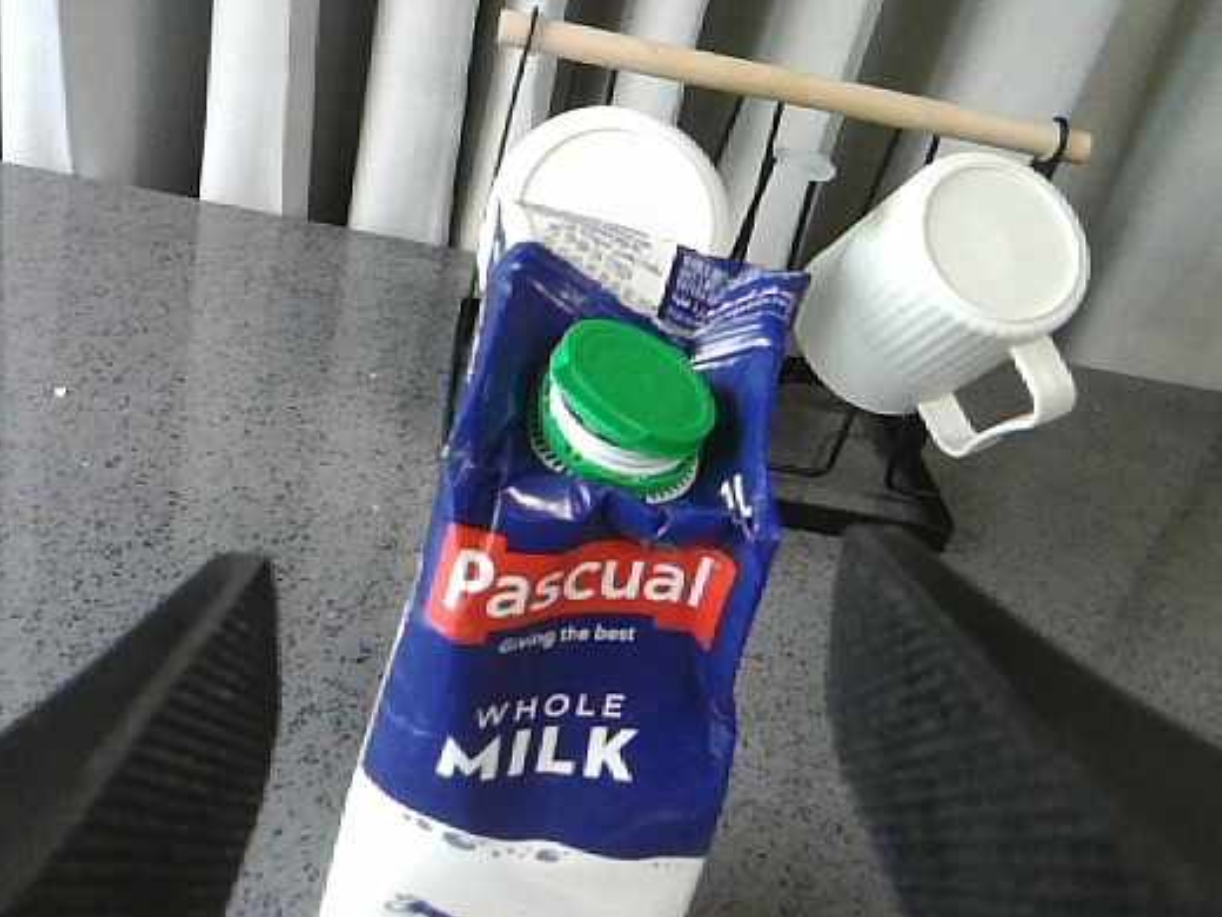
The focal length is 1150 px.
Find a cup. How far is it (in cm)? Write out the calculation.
Location: (962, 273)
Edge pixels: (856, 404), (1077, 221)
Size in the image = √((1077 − 856)² + (404 − 221)²) = 287 px
True size ≈ 11.3 cm
Depth = focal length × true size / size in the image = 1150 × 11.3 / 287 = 45.3 cm
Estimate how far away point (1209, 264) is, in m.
0.679
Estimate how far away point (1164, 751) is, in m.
0.075
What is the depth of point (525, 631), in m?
0.193
